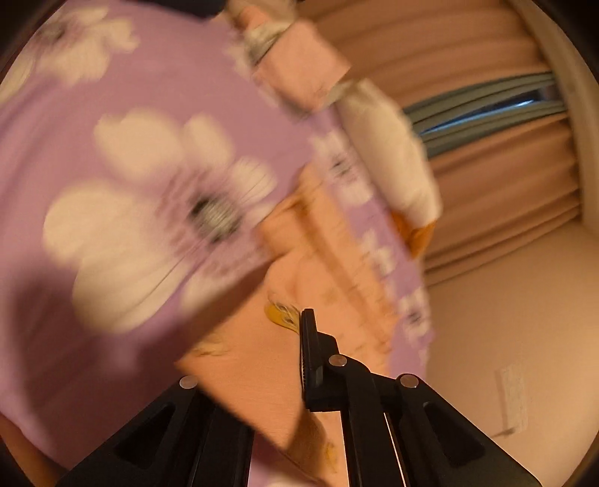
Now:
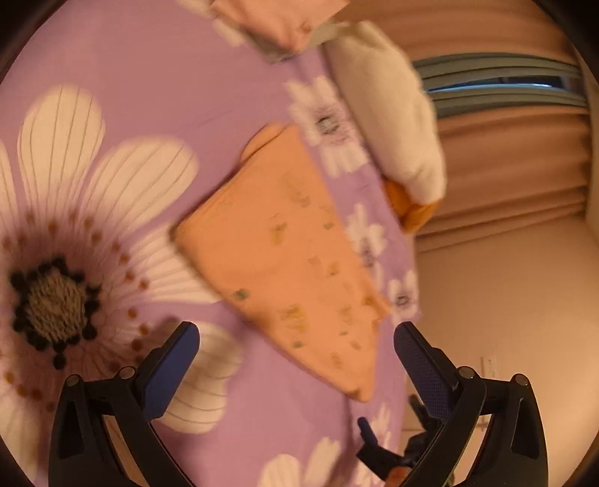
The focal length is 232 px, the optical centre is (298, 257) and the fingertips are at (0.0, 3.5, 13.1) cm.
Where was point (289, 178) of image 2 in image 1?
[314, 215]
